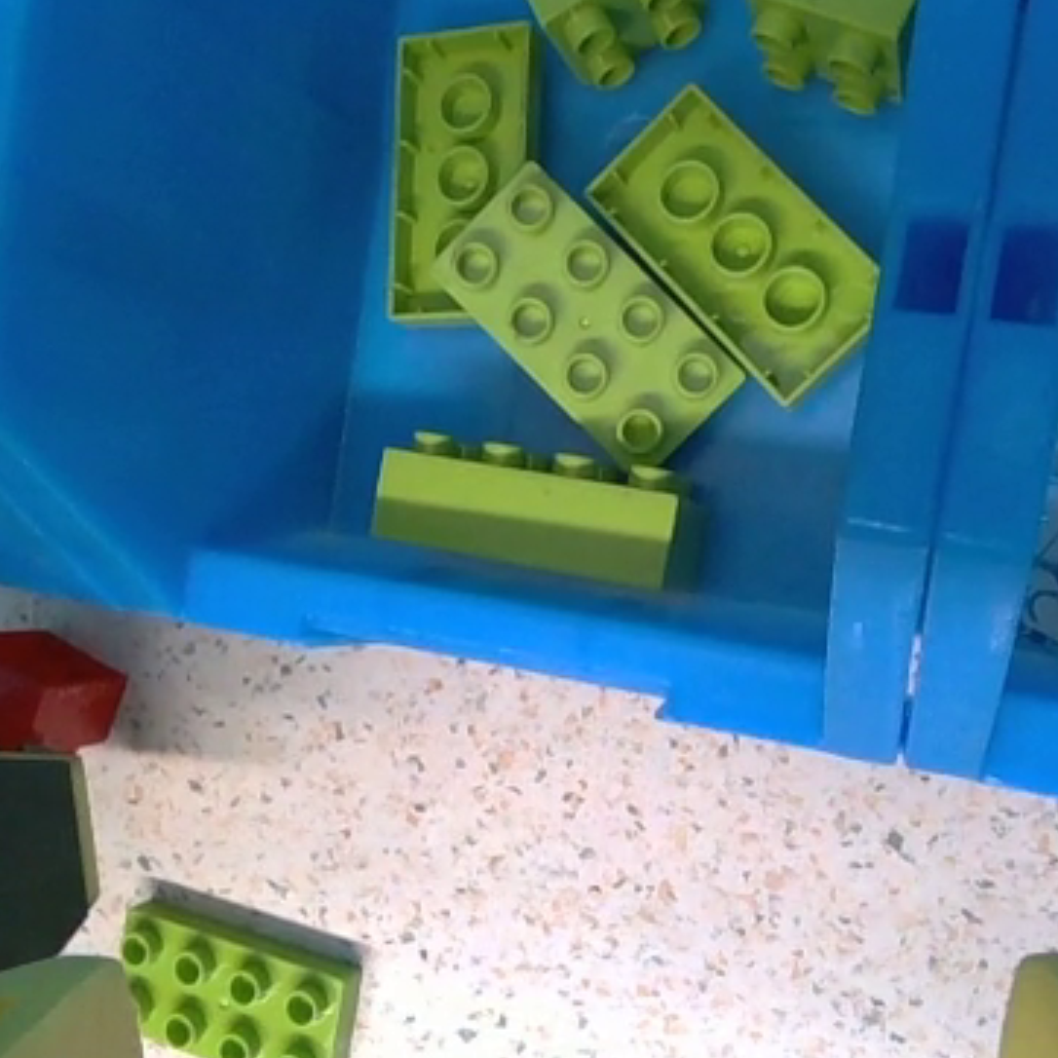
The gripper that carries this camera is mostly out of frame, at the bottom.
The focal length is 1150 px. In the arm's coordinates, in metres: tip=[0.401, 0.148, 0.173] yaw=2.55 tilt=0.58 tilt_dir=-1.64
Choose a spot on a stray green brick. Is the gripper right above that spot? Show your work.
Stray green brick: at (238, 989)
Spot straight below the gripper: (795, 771)
Offset right in the image: about -0.132 m
Offset up in the image: about -0.056 m
Image right, in the arm's axes = (cos(yaw), sin(yaw)) = (cos(2.55), sin(2.55)) = (-0.830, 0.558)
Image up, in the arm's axes = (-sin(yaw), cos(yaw)) = (-0.558, -0.830)
Move = offset right * image right + offset up * image up = -0.132 * (-0.830, 0.558) + (-0.056) * (-0.558, -0.830) = (0.141, -0.027) m
Target = tip + move = (0.401, 0.148) + (0.141, -0.027) = (0.542, 0.121) m
Distance to move = sqrt(0.141^2 + (-0.027)^2) = 0.144 m
Lined up (within 0.02 m)? 0.144 >= 0.02, so no
